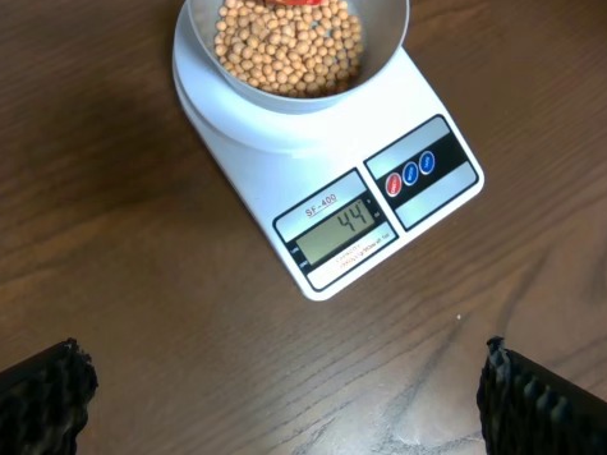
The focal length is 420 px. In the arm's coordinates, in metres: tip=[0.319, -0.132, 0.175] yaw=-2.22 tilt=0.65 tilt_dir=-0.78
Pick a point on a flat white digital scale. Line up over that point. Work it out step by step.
Flat white digital scale: pixel (312, 187)
Where the gripper would land: (260, 327)
Offset right in the image ≈ 0.031 m
Offset up in the image ≈ 0.090 m
Image right, in the arm's axes = (cos(yaw), sin(yaw)) = (cos(-2.22), sin(-2.22)) = (-0.605, -0.797)
Image up, in the arm's axes = (-sin(yaw), cos(yaw)) = (0.797, -0.605)
Move = offset right · image right + offset up · image up = 0.031 · (-0.605, -0.797) + 0.090 · (0.797, -0.605) = (0.053, -0.079) m
New position = tip + move = (0.319, -0.132) + (0.053, -0.079) = (0.372, -0.211) m
Distance to move = √(0.053² + (-0.079)²) = 0.095 m
Already lined up (within 0.02 m)? 0.095 ≥ 0.02, so no
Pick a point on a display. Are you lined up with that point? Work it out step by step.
Display: pixel (340, 228)
Where the gripper would land: (260, 327)
Offset right in the image ≈ 0.050 m
Offset up in the image ≈ 0.064 m
Image right, in the arm's axes = (cos(yaw), sin(yaw)) = (cos(-2.22), sin(-2.22)) = (-0.605, -0.797)
Image up, in the arm's axes = (-sin(yaw), cos(yaw)) = (0.797, -0.605)
Move = offset right · image right + offset up · image up = 0.050 · (-0.605, -0.797) + 0.064 · (0.797, -0.605) = (0.021, -0.079) m
New position = tip + move = (0.319, -0.132) + (0.021, -0.079) = (0.340, -0.211) m
Distance to move = √(0.021² + (-0.079)²) = 0.082 m
Lined up (within 0.02 m)? 0.082 ≥ 0.02, so no
